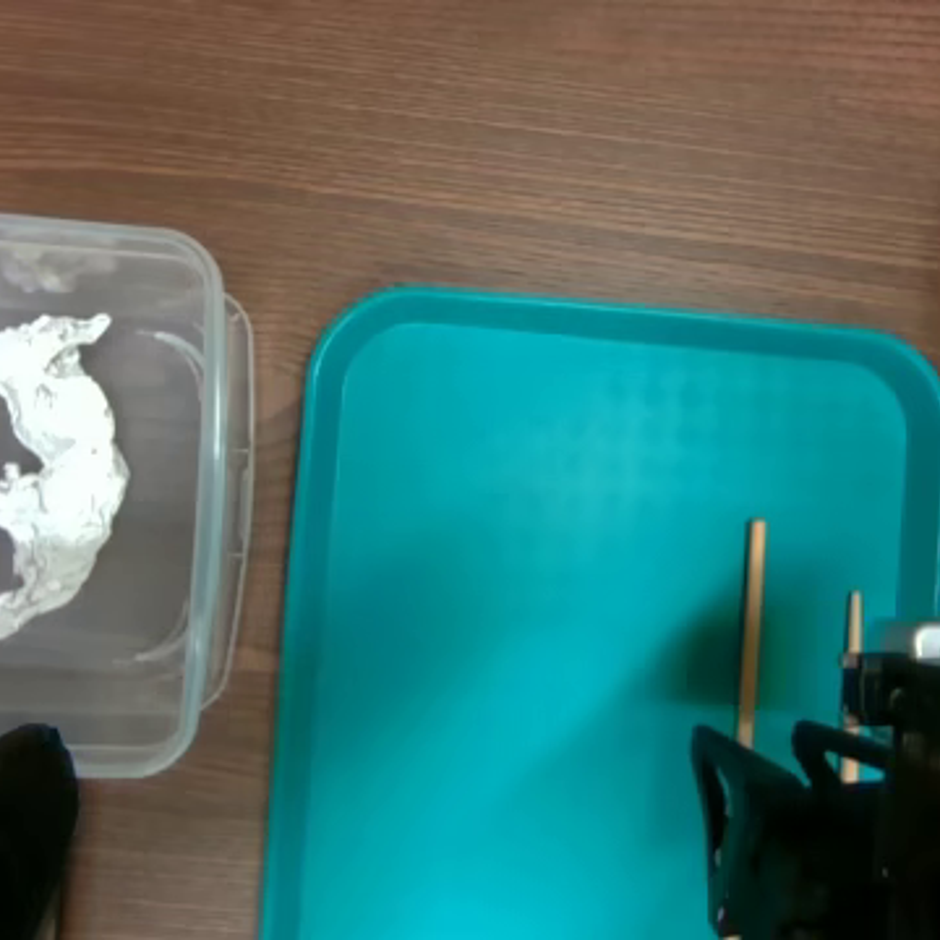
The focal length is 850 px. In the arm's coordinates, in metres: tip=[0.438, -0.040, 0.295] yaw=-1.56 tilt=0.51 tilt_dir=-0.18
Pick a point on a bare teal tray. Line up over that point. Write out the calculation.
Bare teal tray: pixel (557, 442)
Spot straight below the gripper: (411, 574)
Gap right in the image ≈ 0.068 m
Gap up in the image ≈ 0.062 m
Image right, in the arm's axes = (cos(yaw), sin(yaw)) = (cos(-1.56), sin(-1.56)) = (0.011, -1.000)
Image up, in the arm's axes = (-sin(yaw), cos(yaw)) = (1.000, 0.011)
Move = gap right · image right + gap up · image up = 0.068 · (0.011, -1.000) + 0.062 · (1.000, 0.011) = (0.063, -0.067) m
New position = tip + move = (0.438, -0.040) + (0.063, -0.067) = (0.501, -0.107) m
Distance to move = √(0.063² + (-0.067)²) = 0.092 m
Lined up before the move (within 0.02 m)? 0.092 ≥ 0.02, so no
